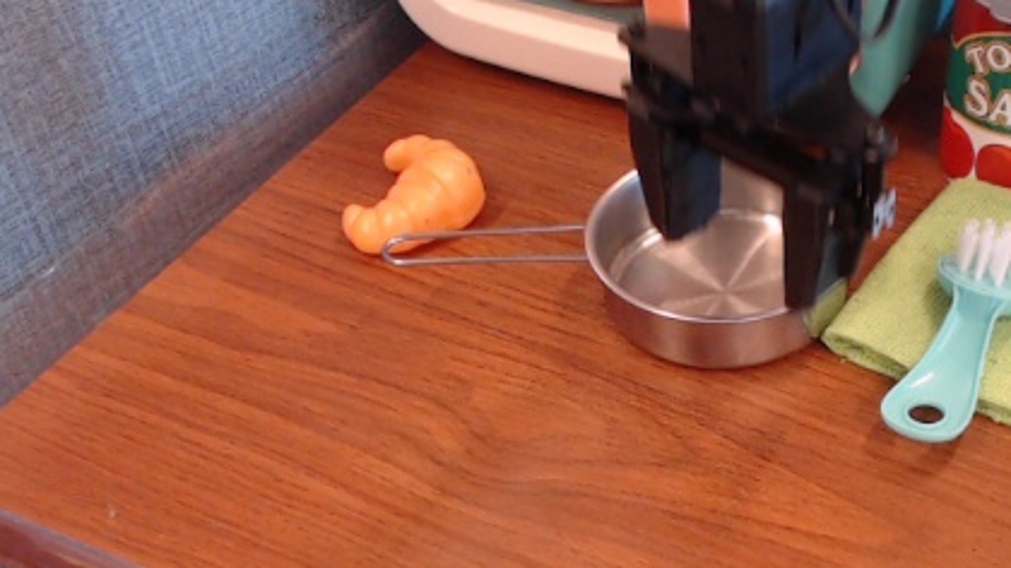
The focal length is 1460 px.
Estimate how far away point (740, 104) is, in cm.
41.9
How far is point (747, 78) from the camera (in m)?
0.410
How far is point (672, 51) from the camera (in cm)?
44.1
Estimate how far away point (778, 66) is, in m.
0.410
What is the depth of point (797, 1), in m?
0.403
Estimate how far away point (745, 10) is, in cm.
39.5
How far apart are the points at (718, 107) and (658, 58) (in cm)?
3.0
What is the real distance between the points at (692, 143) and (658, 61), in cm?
2.9
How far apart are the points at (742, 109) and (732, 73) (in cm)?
1.1
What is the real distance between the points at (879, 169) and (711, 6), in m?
0.065
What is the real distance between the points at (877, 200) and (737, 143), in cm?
5.1
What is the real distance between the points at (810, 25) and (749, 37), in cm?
2.2
